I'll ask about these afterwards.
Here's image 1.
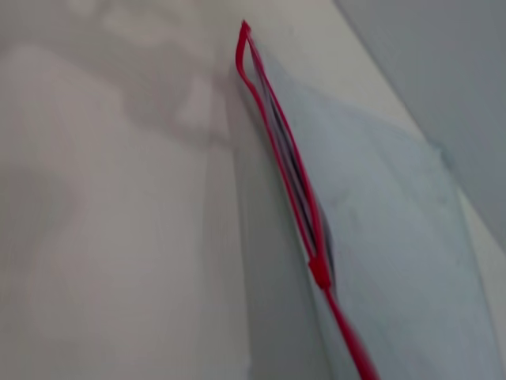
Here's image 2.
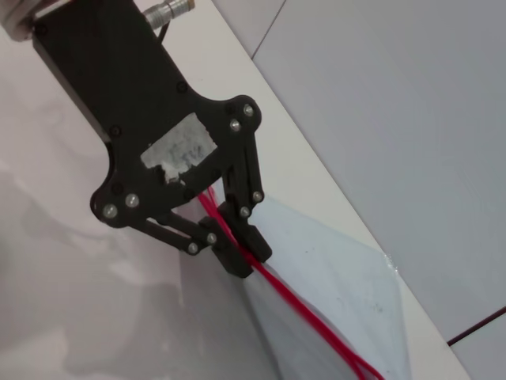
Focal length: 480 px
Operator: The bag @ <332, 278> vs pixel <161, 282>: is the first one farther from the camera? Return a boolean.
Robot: true
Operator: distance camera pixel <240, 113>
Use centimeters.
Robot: roughly 21.4 centimeters
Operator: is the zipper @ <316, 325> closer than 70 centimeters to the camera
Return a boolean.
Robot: true
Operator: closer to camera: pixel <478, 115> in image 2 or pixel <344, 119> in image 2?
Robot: pixel <478, 115> in image 2
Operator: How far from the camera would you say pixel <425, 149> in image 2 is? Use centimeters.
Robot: roughly 42.9 centimeters
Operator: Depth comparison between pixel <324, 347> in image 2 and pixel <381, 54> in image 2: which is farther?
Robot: pixel <381, 54> in image 2
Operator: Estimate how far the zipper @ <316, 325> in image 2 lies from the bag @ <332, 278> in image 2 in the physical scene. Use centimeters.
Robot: roughly 5.6 centimeters
